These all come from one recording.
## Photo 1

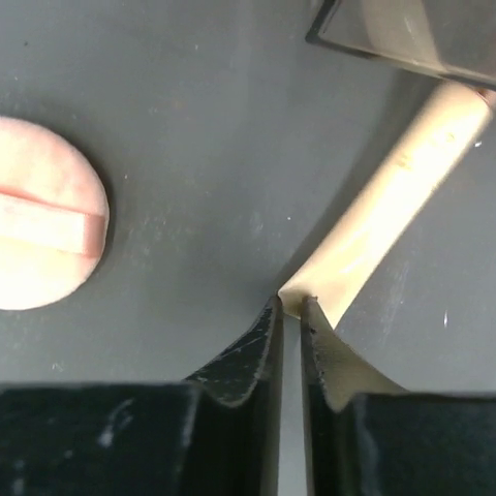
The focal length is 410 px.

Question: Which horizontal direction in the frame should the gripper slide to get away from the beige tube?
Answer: left

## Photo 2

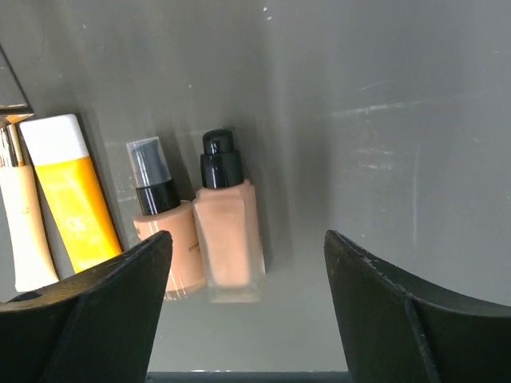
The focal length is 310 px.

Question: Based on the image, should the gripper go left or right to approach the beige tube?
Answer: left

